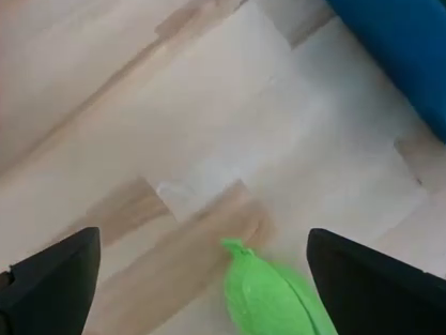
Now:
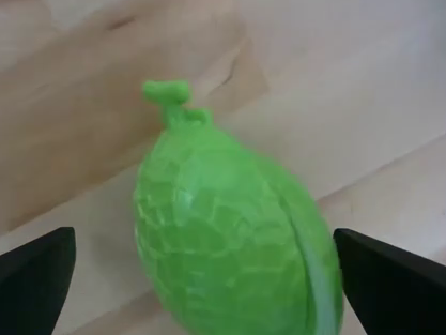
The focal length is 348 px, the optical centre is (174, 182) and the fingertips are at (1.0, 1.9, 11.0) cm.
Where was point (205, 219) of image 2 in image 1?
[258, 297]
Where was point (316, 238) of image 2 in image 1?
[310, 301]
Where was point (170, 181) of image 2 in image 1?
[240, 283]
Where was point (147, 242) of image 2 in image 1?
[235, 310]
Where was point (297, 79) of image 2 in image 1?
[295, 223]
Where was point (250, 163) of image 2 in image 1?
[274, 271]
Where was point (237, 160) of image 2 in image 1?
[268, 270]
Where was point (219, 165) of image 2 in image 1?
[260, 274]
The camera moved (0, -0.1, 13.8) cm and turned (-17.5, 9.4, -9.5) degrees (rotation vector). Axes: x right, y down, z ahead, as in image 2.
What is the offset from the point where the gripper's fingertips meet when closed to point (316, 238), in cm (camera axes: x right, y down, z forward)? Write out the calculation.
Same point in image 1: (310, 301)
Lens distortion: small
With the camera's turn undone = (310, 301) rotated by (17.5, -9.4, 9.5) degrees = (231, 202)
Shift in x = 231 − 316 = -85 px
Pixels from centre = 231 − 174 = 57 px
Depth = (focal length × move right − pixels from centre × move ahead) ÷ shift = (348 × 0 − 57 × 13.8) ÷ (-85) = (0 − 786.6) ÷ (-85) = -786.6 ÷ (-85) = 9.3 cm
Right of the camera = (x − centre x) × depth ÷ focal length = (316 − 174) × 9.3 ÷ 348 = 3.8 cm
Down from the camera = (y − centre y) × depth ÷ focal length = (238 − 182) × 9.3 ÷ 348 = 1.5 cm
Offset = (right, down, depth) − fingertips = (3.8, 1.5, 9.3) − (1.0, 1.9, 11.0) = (2.8, -0.4, -1.7) cm
Would the fingertips close on that exact spot? maybe
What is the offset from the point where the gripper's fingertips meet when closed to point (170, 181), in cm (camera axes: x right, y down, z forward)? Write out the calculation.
Same point in image 1: (240, 283)
Lens distortion: small
With the camera's turn undone = (240, 283) rotated by (17.5, -9.4, 9.5) degrees = (172, 178)
Shift in y = 178 − 181 = -3 px, too small to triangulate
Estimated depth ≈ 9.0 cm
Right of the camera = (x − centre x) × depth ÷ focal length = (170 − 174) × 9.0 ÷ 348 = -0.1 cm
Down from the camera = (y − centre y) × depth ÷ focal length = (181 − 182) × 9.0 ÷ 348 = 0.0 cm
Offset = (right, down, depth) − fingertips = (-0.1, 0.0, 9.0) − (1.0, 1.9, 11.0) = (-1.1, -1.9, -2.0) cm
Would the fingertips close on that exact spot? no
